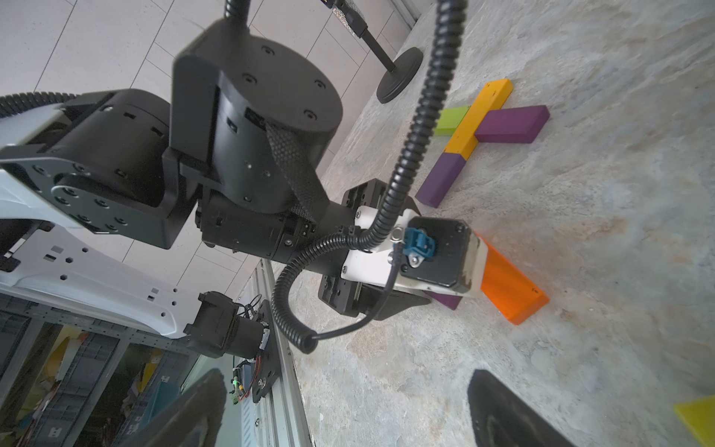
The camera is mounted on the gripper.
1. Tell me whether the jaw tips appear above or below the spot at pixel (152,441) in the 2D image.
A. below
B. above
B
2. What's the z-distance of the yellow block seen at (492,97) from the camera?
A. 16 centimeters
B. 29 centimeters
B
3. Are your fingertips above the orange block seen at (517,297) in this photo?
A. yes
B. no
B
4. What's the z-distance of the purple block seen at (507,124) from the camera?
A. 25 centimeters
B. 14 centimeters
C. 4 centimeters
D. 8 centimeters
A
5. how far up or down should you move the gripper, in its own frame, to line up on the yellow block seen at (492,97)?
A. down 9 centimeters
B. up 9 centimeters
B
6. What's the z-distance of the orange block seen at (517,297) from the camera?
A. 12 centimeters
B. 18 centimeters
B
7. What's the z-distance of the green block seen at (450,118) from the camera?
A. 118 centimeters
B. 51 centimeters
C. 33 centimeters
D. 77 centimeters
C
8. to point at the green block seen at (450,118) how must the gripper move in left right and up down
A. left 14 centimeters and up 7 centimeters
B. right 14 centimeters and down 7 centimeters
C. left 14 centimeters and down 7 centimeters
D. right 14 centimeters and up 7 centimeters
D
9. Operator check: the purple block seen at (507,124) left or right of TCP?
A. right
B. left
A
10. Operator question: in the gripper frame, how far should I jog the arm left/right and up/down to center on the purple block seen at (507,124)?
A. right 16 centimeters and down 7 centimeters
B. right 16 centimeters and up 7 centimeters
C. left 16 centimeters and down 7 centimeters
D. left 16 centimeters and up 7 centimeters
B
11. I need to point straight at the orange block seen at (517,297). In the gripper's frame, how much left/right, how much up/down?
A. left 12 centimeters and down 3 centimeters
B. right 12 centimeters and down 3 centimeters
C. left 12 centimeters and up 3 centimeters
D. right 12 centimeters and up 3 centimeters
B
